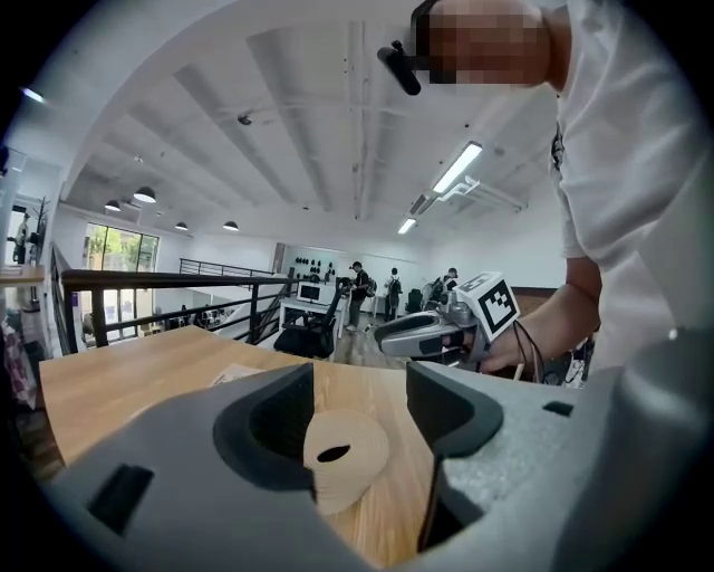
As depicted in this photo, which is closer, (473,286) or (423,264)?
(473,286)

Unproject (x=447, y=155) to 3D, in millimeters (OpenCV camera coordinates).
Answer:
(1461, -2120, 2225)

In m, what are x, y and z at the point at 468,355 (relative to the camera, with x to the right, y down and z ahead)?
(0.147, 0.098, 0.196)

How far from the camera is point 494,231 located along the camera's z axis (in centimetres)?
281.6

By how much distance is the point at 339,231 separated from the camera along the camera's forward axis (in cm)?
572.9

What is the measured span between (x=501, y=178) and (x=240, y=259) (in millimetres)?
7704

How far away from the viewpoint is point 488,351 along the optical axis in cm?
18.4

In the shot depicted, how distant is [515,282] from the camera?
7.404 feet

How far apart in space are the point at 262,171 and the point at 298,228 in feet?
7.586

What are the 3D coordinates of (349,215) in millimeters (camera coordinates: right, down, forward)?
(-356, -2405, 5689)

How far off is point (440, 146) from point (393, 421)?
3280mm

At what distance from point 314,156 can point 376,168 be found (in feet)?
4.482

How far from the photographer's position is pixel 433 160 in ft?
8.011

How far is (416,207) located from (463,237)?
1.791 meters

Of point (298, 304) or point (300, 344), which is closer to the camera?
point (300, 344)

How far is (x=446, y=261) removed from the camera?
469.2 centimetres

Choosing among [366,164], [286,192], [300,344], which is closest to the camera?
[300,344]

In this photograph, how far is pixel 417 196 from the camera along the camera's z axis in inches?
147.46

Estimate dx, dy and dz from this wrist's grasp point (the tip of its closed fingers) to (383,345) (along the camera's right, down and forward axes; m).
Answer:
(0.022, 0.027, 0.099)

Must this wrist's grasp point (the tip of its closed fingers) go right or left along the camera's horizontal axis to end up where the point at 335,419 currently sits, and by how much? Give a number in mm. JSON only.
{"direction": "left", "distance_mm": 56}

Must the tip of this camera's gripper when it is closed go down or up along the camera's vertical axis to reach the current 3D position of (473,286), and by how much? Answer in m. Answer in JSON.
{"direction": "up", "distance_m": 0.049}

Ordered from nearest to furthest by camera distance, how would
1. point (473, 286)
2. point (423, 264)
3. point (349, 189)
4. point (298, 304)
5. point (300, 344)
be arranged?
point (473, 286) < point (300, 344) < point (298, 304) < point (349, 189) < point (423, 264)

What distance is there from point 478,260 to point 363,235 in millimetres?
3727

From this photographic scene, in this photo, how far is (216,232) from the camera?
5.326m

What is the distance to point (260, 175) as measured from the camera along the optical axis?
3.753 meters

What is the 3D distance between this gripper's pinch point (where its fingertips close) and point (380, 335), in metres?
0.149

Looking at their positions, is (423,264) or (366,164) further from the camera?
(423,264)
